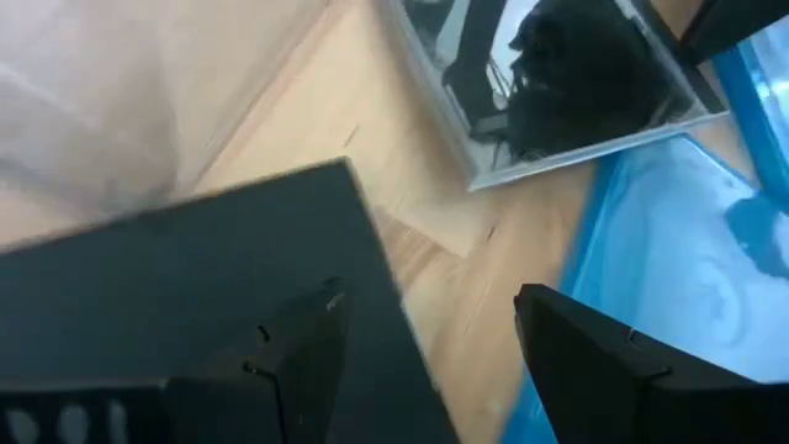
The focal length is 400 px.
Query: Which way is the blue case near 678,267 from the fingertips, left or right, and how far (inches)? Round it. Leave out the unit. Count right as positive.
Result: 5
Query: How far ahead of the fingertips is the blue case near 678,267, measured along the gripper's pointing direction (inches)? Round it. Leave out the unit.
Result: 3
